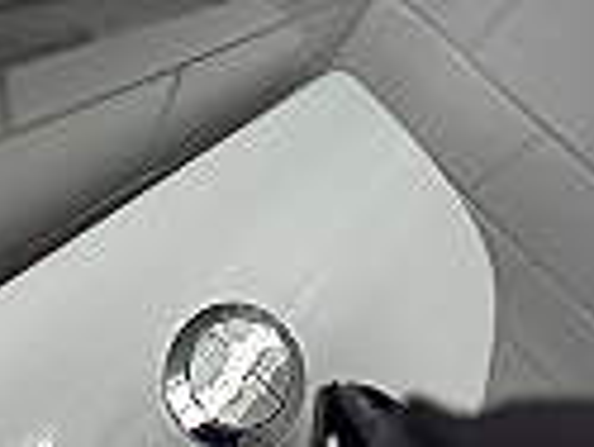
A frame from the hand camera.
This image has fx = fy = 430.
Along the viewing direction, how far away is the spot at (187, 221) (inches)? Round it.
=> Roughly 11 in.
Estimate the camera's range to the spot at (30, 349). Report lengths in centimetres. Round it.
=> I'd say 20 cm.
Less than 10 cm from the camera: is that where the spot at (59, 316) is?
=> No
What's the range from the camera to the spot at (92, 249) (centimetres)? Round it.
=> 24 cm from the camera.
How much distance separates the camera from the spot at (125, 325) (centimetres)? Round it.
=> 23 cm, roughly.
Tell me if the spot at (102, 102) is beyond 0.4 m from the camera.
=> No
